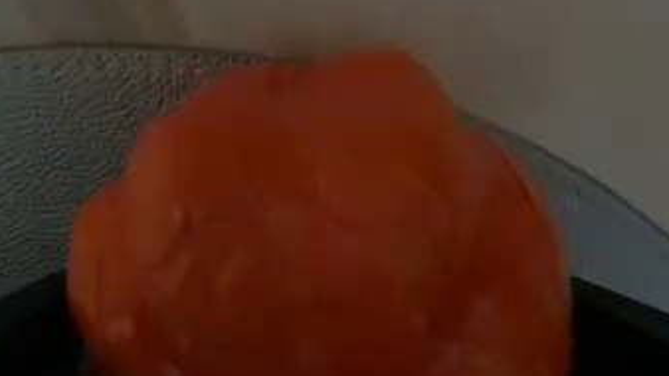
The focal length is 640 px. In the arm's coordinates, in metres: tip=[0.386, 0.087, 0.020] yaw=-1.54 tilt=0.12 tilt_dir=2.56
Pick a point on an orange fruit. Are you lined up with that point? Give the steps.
Orange fruit: at (311, 287)
Going straight down, the gripper lands at: (326, 306)
Offset right in the picture ≈ -0.003 m
Offset up in the picture ≈ 0.021 m
Picture right, in the arm's axes = (cos(yaw), sin(yaw)) = (cos(-1.54), sin(-1.54)) = (0.031, -1.000)
Picture up, in the arm's axes = (-sin(yaw), cos(yaw)) = (1.000, 0.031)
Move = offset right × picture right + offset up × picture up = -0.003 × (0.031, -1.000) + 0.021 × (1.000, 0.031) = (0.021, 0.004) m
Target = tip + move = (0.386, 0.087) + (0.021, 0.004) = (0.407, 0.091) m
Length of the move = √(0.021² + 0.004²) = 0.021 m
Lined up (within 0.02 m)? 0.021 ≥ 0.02, so no
